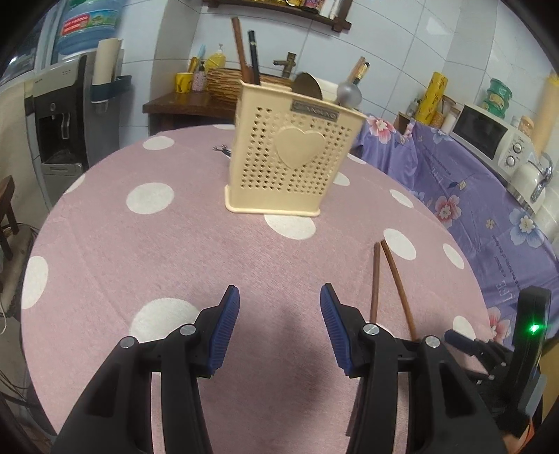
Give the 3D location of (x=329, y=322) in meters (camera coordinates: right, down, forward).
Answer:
(0.024, 0.044, 0.098)

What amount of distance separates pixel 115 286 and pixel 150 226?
0.272ft

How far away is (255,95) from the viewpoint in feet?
0.539

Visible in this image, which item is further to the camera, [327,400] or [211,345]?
[327,400]

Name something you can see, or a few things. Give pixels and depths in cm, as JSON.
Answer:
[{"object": "holder", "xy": [290, 154], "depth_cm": 21.9}]

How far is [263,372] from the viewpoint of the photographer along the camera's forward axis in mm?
138

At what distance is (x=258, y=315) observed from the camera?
0.174m

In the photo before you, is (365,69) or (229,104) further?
(229,104)

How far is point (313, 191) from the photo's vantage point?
26.7cm

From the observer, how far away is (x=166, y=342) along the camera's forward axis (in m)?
0.065

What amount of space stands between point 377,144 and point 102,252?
86.5 cm

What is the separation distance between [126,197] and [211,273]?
16.9 centimetres

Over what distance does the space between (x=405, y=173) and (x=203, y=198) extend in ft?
2.955

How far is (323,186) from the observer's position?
0.265m

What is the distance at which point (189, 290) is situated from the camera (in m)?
0.173

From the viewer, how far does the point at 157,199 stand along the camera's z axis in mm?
244

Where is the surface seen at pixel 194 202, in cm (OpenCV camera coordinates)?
(-10.9, -4.1, 25.7)

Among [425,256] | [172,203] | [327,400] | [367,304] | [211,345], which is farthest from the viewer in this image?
[425,256]
